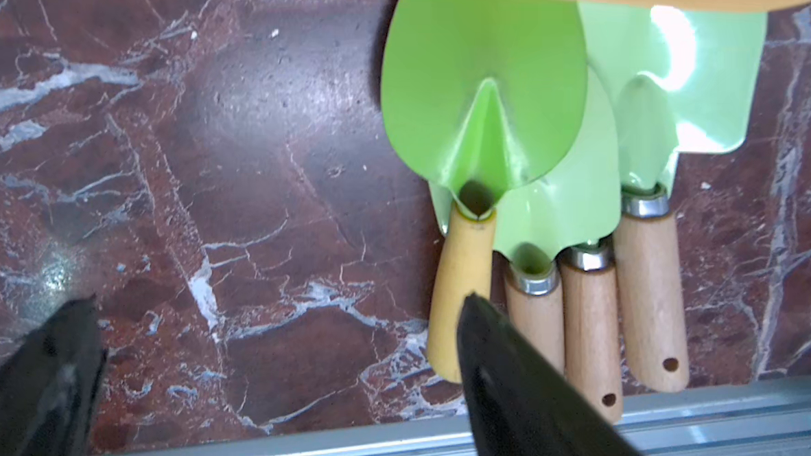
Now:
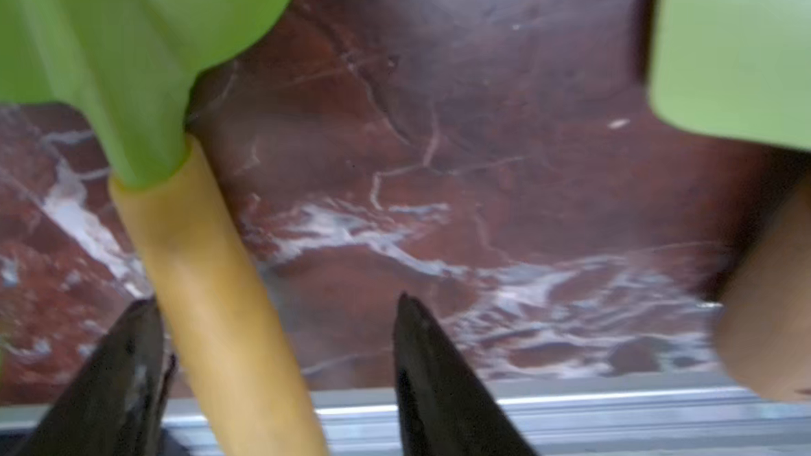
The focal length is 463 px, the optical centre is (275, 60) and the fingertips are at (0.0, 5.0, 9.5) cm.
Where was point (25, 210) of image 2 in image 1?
[179, 284]
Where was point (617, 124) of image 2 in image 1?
[435, 242]
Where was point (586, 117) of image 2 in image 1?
[422, 239]
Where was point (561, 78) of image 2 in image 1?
[408, 222]
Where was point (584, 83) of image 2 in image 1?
[417, 224]
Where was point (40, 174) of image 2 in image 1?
[194, 264]
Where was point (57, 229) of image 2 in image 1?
[190, 295]
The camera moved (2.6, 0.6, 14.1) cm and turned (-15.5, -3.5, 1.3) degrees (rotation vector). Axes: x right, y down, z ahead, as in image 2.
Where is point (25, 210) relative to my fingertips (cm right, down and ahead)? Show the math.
In image 1: (179, 284)
Lens distortion: small
With the camera's turn undone = (179, 284) rotated by (15.5, 3.5, -1.3) degrees = (218, 144)
Disparity in x = 218 - 25 = 193 px
Pixels from centre = 218 - 275 = -57 px
Depth = (focal length · move right - pixels from centre · move ahead) / disparity = (463 · 2.6 - (-57) · 14.1) / 193 = (1203.8 - (-803.7)) / 193 = 2007.5 / 193 = 10.4 cm
Right of the camera ≈ -5.6 cm
Down from the camera ≈ 3.2 cm
From the fingertips = (right, down, depth) - fingertips = (-5.6, 3.2, 10.4) - (0.0, 5.0, 9.5) = (-5.6, -1.8, 0.9) cm
Between the fingers? no
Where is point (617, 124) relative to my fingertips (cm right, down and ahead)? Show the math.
In image 1: (435, 242)
Lens distortion: small
With the camera's turn undone = (435, 242) rotated by (15.5, 3.5, -1.3) degrees = (459, 107)
Disparity in x = 459 - 617 = -158 px
Pixels from centre = 459 - 275 = 184 px
Depth = (focal length · move right - pixels from centre · move ahead) / disparity = (463 · 2.6 - 184 · 14.1) / (-158) = (1203.8 - 2594.4) / (-158) = -1390.6 / (-158) = 8.8 cm
Right of the camera = (x - centre x) · depth / focal length = (617 - 275) · 8.8 / 463 = 6.5 cm
Down from the camera = (y - centre y) · depth / focal length = (124 - 60) · 8.8 / 463 = 1.2 cm
From the fingertips = (right, down, depth) - fingertips = (6.5, 1.2, 8.8) - (0.0, 5.0, 9.5) = (6.5, -3.8, -0.7) cm
Between the fingers? no
